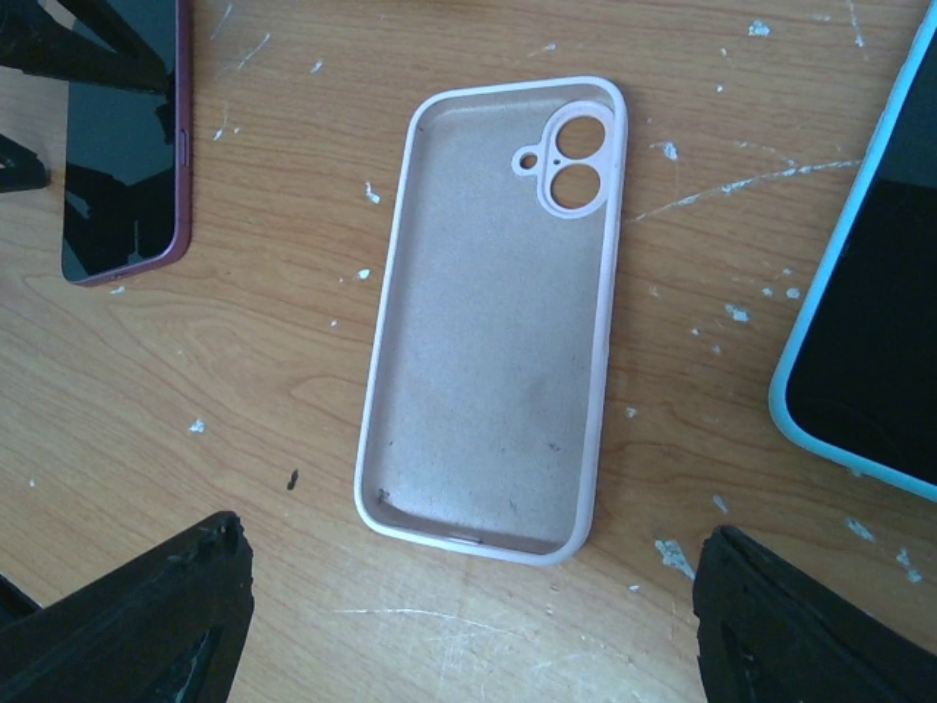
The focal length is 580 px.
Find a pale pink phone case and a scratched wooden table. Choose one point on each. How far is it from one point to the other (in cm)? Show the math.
Pale pink phone case: pixel (491, 322), depth ≈ 18.8 cm
Scratched wooden table: pixel (262, 423), depth ≈ 21.5 cm
Gap in the image plane ≈ 9.2 cm
Depth gap = 21.5 - 18.8 = 2.7 cm
Total distance = √(gap in the image plane² + depth gap²) = √(9.2² + 2.7²) = 9.6 cm
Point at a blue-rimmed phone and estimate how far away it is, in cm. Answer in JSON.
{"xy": [871, 339], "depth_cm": 14.2}
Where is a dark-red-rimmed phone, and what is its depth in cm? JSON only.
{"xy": [125, 141], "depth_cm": 26.0}
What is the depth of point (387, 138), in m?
0.22
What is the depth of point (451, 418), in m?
0.19
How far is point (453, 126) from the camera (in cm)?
20.9
